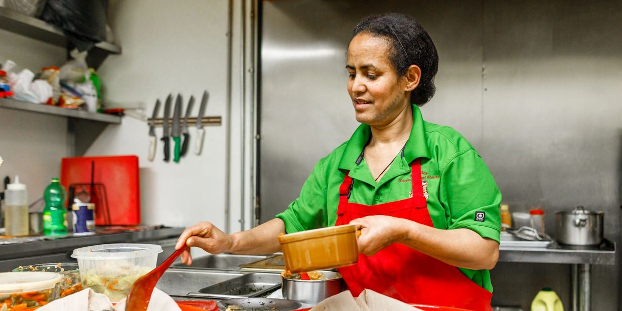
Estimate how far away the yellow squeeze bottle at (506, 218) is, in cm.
292.6
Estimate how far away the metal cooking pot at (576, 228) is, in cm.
259.8
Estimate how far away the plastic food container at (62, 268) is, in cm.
122.4
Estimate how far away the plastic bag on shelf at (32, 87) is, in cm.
296.5
